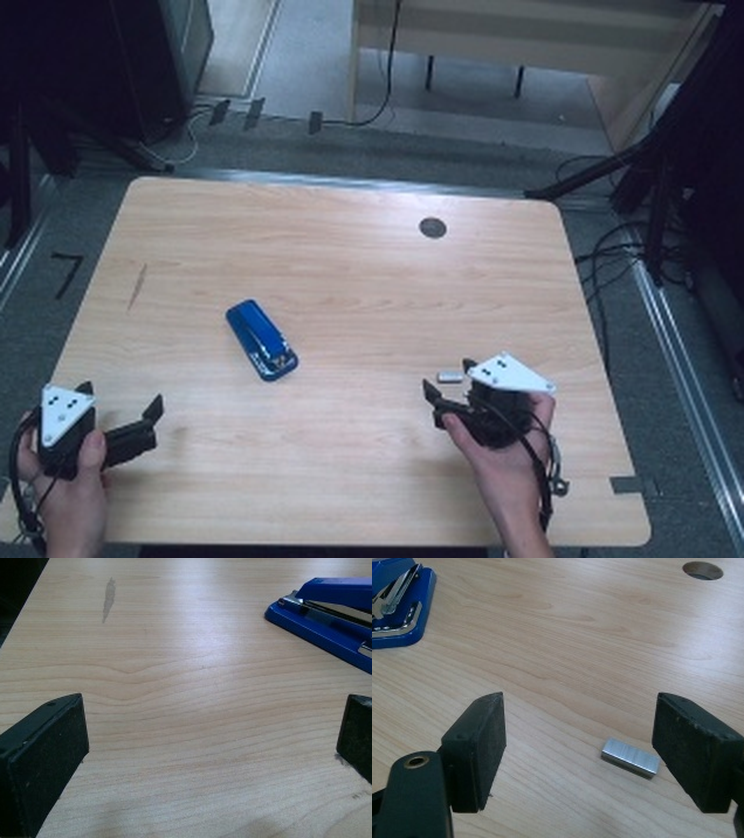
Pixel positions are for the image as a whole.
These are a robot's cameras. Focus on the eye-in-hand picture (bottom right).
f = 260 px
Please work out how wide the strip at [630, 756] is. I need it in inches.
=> Something like 0.6 inches.
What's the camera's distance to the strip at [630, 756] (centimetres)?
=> Depth: 16.6 centimetres.
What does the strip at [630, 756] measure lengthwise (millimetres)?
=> Best guess, 37 millimetres.
